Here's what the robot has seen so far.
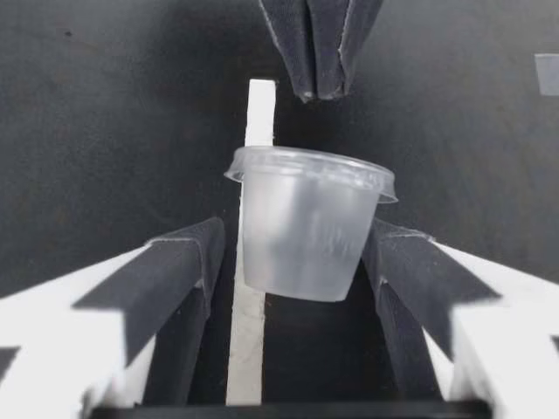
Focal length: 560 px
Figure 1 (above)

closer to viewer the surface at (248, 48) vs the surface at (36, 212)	The surface at (36, 212)
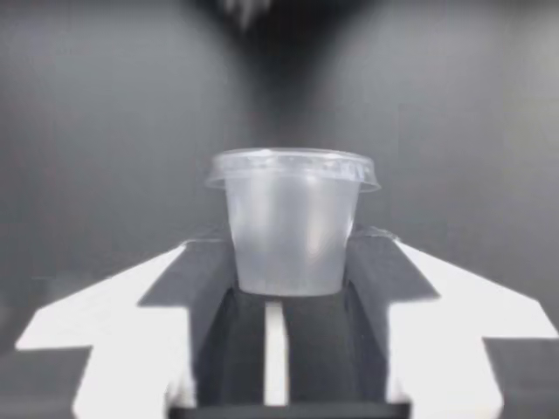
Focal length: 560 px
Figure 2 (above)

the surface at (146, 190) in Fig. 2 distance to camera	29.3cm
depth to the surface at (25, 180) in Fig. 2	29.6cm
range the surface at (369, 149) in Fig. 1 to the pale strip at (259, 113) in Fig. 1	3.5cm
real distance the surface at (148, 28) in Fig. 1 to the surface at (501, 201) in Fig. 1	12.5cm
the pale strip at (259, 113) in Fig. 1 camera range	17.2cm
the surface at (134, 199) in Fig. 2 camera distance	29.2cm
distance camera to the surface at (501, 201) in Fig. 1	16.9cm
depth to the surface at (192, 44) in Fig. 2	32.1cm
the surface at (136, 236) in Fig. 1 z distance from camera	15.5cm
